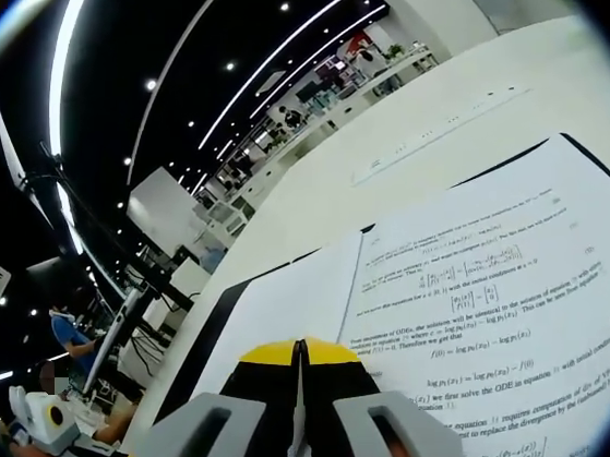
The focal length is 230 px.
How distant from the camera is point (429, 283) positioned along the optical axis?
10.8 cm

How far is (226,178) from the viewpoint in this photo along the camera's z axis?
4978mm

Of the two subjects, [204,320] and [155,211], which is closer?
[204,320]

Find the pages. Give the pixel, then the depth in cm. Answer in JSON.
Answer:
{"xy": [318, 290], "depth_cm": 18.3}

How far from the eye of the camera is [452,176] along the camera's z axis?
168 mm

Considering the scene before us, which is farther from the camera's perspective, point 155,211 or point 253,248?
point 155,211

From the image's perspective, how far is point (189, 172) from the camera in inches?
196.64

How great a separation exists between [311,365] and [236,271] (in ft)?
1.245

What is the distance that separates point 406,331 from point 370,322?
25 millimetres

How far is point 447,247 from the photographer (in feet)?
0.376

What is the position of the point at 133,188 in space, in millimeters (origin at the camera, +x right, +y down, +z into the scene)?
(-3546, -903, 3799)

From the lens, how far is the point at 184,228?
13.432 ft

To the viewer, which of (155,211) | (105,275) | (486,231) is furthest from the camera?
(155,211)

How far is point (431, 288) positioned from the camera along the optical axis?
10.5 centimetres

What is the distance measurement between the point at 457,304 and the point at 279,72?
20.761ft

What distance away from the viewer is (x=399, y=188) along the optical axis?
0.221 metres

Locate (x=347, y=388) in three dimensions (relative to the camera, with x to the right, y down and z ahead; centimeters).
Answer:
(1.5, 5.5, 6.5)

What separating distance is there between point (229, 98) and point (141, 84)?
8.260 ft
